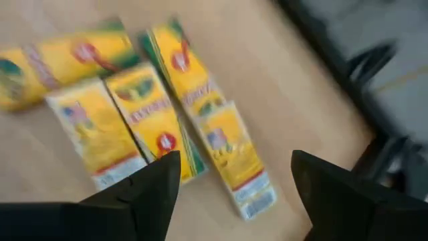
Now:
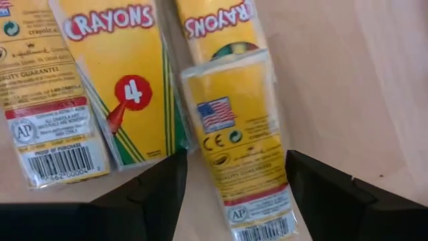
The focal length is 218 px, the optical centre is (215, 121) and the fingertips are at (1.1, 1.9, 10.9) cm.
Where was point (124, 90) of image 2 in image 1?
[161, 142]
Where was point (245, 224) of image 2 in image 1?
[247, 200]
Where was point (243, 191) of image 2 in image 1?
[242, 179]
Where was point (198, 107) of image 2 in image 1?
[207, 138]
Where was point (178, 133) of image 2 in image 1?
[197, 163]
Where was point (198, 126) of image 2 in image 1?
[210, 149]
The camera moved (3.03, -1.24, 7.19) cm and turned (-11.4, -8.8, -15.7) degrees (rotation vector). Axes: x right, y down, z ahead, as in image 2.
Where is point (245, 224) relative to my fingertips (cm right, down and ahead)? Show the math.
Match in image 1: (247, 200)
Lens distortion: small
With the camera's turn undone = (247, 200) rotated by (11.4, 8.8, 15.7) degrees = (263, 165)
Disparity in y = 165 - 224 = -59 px
Pixels from centre = 165 - 121 = 44 px
Depth = (focal length × move down - pixels from centre × move ahead) / disparity = (218 × (-1.24) - 44 × 7.19) / (-59) = (-270.32 - 316.36) / (-59) = -586.68 / (-59) = 9.9 cm
Right of the camera = (x - centre x) × depth / focal length = (245 - 215) × 9.9 / 218 = 1.4 cm
Down from the camera = (y - centre y) × depth / focal length = (224 - 121) × 9.9 / 218 = 4.7 cm
Offset = (right, down, depth) - fingertips = (1.4, 4.7, 9.9) - (1.1, 1.9, 10.9) = (0.3, 2.8, -1.0) cm
Between the fingers? no
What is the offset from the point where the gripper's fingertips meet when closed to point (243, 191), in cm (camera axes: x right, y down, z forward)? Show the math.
Match in image 1: (242, 179)
Lens distortion: small
With the camera's turn undone = (242, 179) rotated by (11.4, 8.8, 15.7) degrees = (264, 145)
Disparity in y = 145 - 191 = -46 px
Pixels from centre = 145 - 121 = 24 px
Depth = (focal length × move down - pixels from centre × move ahead) / disparity = (218 × (-1.24) - 24 × 7.19) / (-46) = (-270.32 - 172.56) / (-46) = -442.88 / (-46) = 9.6 cm
Right of the camera = (x - centre x) × depth / focal length = (243 - 215) × 9.6 / 218 = 1.2 cm
Down from the camera = (y - centre y) × depth / focal length = (191 - 121) × 9.6 / 218 = 3.1 cm
Offset = (right, down, depth) - fingertips = (1.2, 3.1, 9.6) - (1.1, 1.9, 10.9) = (0.1, 1.2, -1.3) cm
Between the fingers? yes
